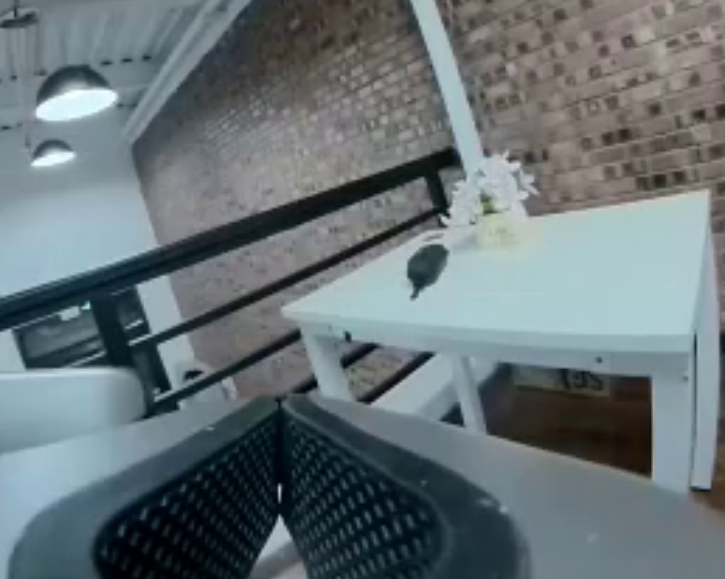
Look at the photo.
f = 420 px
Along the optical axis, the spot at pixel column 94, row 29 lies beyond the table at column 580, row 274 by 7ft.
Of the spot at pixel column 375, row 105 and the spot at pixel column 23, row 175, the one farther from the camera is the spot at pixel column 23, row 175.
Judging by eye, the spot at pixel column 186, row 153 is 13ft from the camera.
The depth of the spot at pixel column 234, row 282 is 14ft.
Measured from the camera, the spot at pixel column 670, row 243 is 2ft away.
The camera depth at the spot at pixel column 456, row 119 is 5ft.
